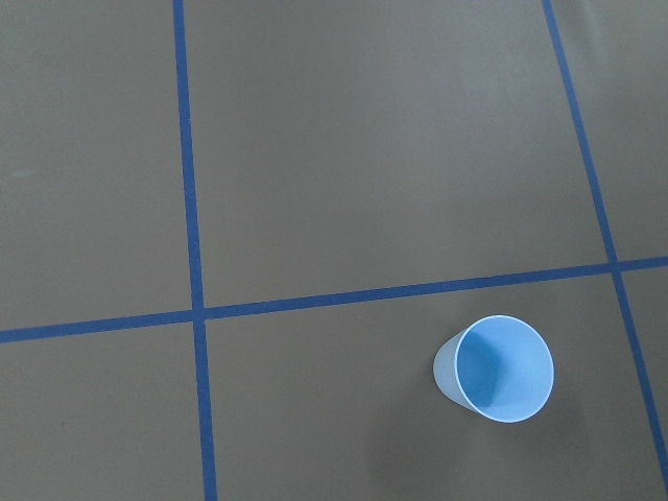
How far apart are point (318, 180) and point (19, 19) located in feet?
1.071

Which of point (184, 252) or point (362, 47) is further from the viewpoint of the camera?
point (362, 47)

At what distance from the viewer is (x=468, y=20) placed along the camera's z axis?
1.711ft

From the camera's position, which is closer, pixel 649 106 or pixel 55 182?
pixel 55 182

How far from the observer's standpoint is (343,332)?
1.434 feet

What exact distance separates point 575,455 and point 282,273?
0.314m

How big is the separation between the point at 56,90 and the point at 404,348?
1.318 feet

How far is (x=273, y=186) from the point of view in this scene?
457mm

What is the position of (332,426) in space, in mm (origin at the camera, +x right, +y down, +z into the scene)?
(-1, 150, 418)

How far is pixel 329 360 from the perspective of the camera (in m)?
0.430

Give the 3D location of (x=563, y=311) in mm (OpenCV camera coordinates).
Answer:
(221, 57, 467)

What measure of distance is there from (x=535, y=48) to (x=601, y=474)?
0.433 metres

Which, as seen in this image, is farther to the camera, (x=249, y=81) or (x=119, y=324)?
(x=249, y=81)

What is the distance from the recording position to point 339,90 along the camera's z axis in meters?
0.486

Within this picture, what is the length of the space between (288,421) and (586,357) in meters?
0.285

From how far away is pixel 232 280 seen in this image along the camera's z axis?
1.424ft

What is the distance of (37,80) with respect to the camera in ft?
1.479

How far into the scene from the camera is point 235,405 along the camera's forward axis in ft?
1.352

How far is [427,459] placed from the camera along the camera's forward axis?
0.423 m

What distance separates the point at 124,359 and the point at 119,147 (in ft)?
0.631

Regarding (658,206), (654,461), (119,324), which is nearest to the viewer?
(119,324)

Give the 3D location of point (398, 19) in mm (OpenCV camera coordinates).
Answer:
(68, -247, 512)

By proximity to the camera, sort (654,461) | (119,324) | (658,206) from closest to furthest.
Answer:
(119,324) → (654,461) → (658,206)
